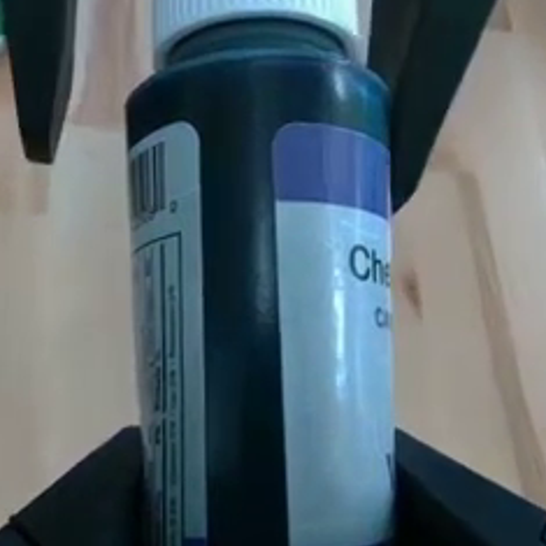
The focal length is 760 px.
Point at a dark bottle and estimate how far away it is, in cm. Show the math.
Pixel: (259, 112)
Opposite edges: (138, 340), (391, 337)
Span in pixels = √((391 − 138)² + (340 − 337)²) = 253 px
Real span ≈ 2.9 cm
Depth = focal length × real span ÷ span in pixels = 760 × 2.9 ÷ 253 = 8.7 cm
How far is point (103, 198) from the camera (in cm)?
35.4
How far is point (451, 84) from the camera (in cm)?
10.4
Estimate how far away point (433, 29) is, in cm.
10.3
